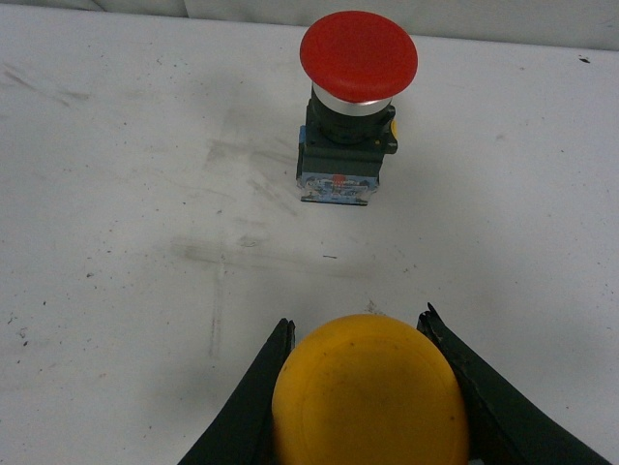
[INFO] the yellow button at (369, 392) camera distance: 0.069 metres.
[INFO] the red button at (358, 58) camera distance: 0.120 metres.
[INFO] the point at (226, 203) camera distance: 0.179 metres.
